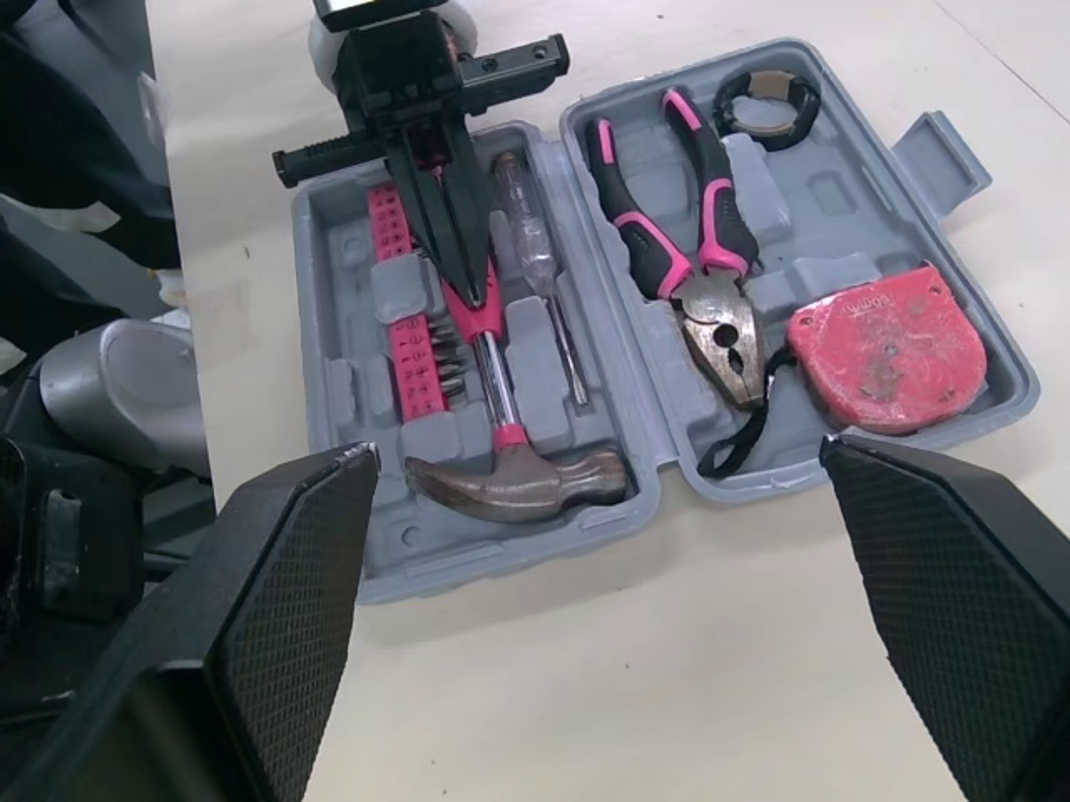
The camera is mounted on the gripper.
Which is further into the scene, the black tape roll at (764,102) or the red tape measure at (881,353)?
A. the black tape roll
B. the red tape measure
A.
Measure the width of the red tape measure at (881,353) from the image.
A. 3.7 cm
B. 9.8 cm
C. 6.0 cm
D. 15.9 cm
C.
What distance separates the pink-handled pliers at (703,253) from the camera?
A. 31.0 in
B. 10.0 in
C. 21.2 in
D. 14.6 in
B.
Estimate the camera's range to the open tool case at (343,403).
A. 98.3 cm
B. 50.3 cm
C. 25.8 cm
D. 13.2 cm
C.
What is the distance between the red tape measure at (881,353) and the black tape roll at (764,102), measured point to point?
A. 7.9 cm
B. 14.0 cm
B.
